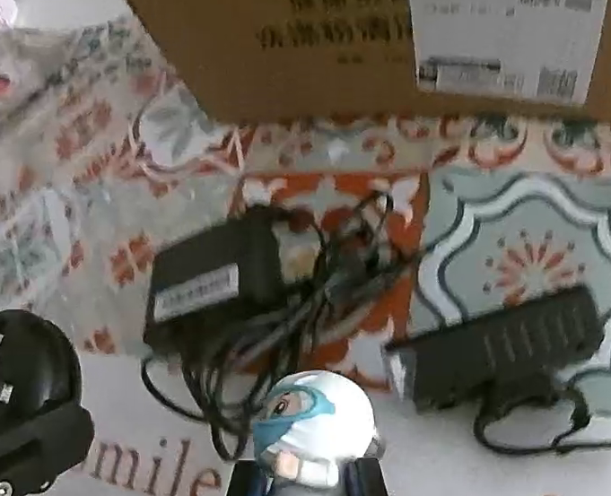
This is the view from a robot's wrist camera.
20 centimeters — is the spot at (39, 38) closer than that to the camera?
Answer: No.
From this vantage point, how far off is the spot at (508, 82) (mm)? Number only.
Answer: 220
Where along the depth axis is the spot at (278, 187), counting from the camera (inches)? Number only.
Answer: 10.2
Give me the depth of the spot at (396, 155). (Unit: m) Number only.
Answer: 0.248
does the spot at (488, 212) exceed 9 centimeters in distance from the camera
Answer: Yes.
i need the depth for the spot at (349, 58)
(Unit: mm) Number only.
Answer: 232
